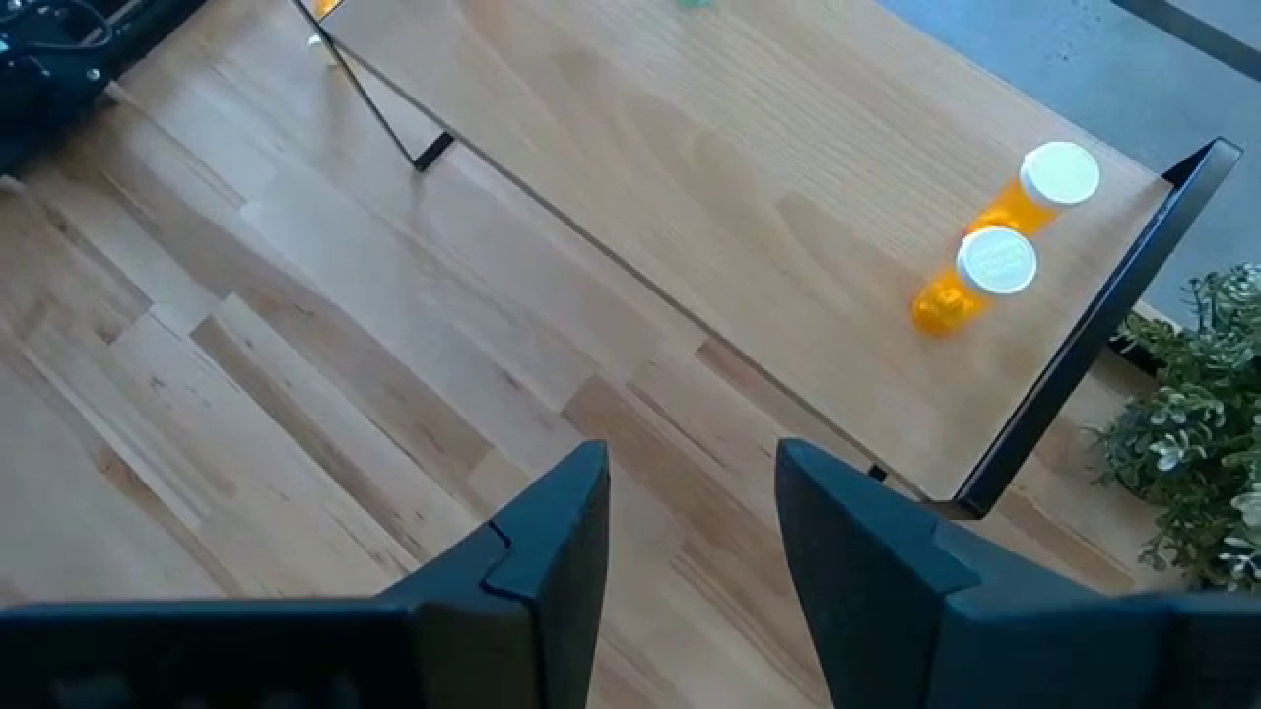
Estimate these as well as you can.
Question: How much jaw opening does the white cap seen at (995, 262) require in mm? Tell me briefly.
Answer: roughly 28 millimeters

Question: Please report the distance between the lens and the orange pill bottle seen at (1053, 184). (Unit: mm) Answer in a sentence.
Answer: That's 242 millimeters.

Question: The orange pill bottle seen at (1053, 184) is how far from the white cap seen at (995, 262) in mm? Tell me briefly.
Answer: Close to 43 millimeters.

